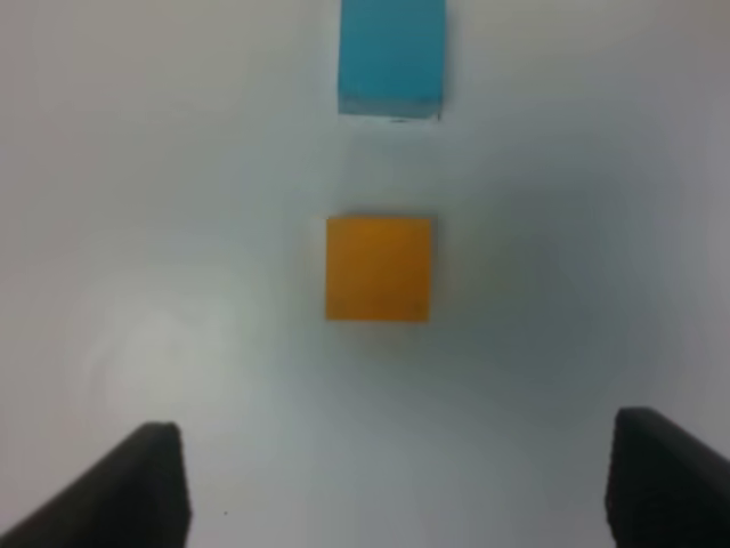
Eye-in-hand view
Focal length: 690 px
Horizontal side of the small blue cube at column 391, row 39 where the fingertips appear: left
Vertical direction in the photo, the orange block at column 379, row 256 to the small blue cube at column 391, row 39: up.
